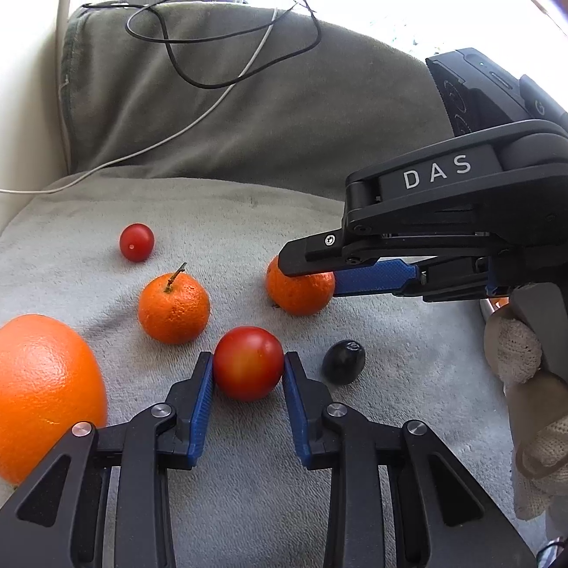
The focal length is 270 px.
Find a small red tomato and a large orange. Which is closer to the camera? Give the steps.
Small red tomato: pixel (248, 358), depth ≈ 10.6 cm
Large orange: pixel (299, 294), depth ≈ 14.5 cm
Compare the depths: 10.6 < 14.5
Answer: small red tomato
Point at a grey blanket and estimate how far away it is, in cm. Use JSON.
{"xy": [248, 507], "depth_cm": 8.6}
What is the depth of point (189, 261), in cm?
17.5
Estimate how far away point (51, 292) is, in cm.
14.0
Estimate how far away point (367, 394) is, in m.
0.131
